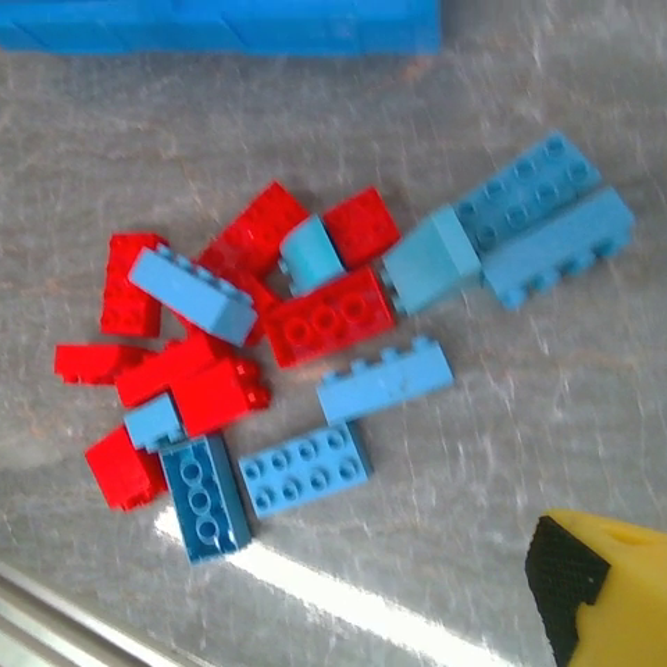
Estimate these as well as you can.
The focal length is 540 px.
Q: If the camera were pointing due north, would the blue two-by-four lego located at column 213, row 521 be east or west of the light blue brick located at column 324, row 462? Answer in JSON.
A: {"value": "west"}
Q: To slide the blue two-by-four lego located at column 213, row 521 away from the red lego located at column 349, row 311, which way do I push it, right or left, from the camera's view? Answer in JSON.
A: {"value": "left"}
